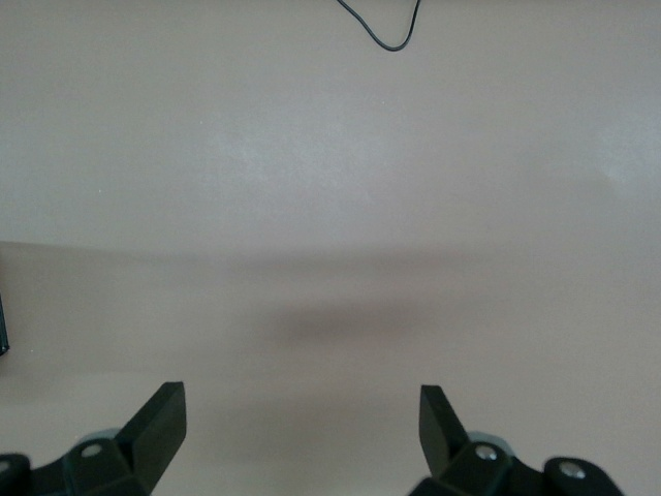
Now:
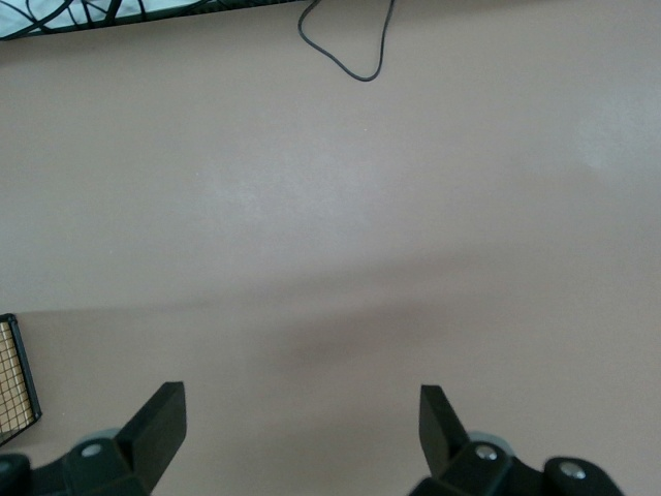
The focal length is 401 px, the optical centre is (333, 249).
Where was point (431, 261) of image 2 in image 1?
[429, 249]
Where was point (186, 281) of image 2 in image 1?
[175, 233]
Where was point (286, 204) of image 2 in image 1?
[290, 168]
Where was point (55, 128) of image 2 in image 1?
[55, 50]
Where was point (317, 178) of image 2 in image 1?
[326, 146]
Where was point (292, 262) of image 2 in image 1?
[288, 230]
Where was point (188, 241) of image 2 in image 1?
[183, 192]
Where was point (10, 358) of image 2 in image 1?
out of view
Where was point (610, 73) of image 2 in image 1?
[645, 82]
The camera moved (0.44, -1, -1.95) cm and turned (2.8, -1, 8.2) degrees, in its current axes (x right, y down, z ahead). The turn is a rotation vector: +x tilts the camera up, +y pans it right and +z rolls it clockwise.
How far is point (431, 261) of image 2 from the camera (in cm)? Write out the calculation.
Match in image 1: (429, 249)
Lens distortion: small
With the camera's turn undone = (429, 249) rotated by (-2.8, 1, -8.2) degrees = (437, 254)
Shift in y = 254 - 261 = -7 px, too small to triangulate
Depth ≈ 57.6 cm
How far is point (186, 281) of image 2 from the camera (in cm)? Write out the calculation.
Match in image 1: (175, 233)
Lens distortion: small
With the camera's turn undone = (175, 233) rotated by (-2.8, 1, -8.2) degrees = (184, 275)
Shift in y = 275 - 281 = -6 px, too small to triangulate
Depth ≈ 56.4 cm
